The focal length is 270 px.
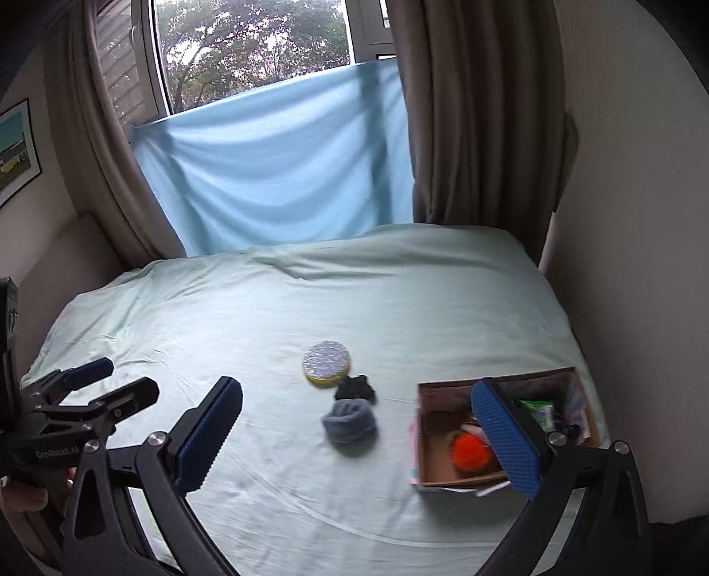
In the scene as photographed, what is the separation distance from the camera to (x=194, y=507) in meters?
0.35

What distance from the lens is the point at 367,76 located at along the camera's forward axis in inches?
27.20

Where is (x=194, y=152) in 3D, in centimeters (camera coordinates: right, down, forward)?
(-67.2, -62.3, 86.1)

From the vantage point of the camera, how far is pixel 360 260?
77.8cm

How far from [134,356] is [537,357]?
1.10 m

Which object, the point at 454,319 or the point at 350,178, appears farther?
the point at 350,178

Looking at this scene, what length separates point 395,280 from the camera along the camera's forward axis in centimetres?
71.9

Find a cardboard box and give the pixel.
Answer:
(425,438)

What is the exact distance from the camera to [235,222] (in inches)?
43.08

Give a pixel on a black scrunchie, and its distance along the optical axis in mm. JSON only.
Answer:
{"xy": [354, 389], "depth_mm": 503}

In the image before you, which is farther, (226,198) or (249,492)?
(226,198)

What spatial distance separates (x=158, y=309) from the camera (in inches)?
30.83

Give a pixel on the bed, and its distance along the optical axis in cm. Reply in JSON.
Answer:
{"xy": [399, 288], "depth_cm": 69.6}

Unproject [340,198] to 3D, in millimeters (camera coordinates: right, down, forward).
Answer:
(-61, -410, 1022)

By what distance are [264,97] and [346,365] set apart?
942 millimetres

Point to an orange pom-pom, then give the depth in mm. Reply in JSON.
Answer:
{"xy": [470, 451], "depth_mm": 348}

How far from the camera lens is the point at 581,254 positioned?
0.65m

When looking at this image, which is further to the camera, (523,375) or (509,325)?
(509,325)

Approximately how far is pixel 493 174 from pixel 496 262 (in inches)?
12.59

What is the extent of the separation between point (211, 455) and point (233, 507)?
1.521 feet

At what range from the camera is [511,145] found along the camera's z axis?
2.281 feet

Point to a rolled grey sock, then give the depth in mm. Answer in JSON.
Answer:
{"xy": [349, 420], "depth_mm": 424}

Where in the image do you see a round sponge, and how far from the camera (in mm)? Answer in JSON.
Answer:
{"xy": [326, 363], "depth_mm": 565}
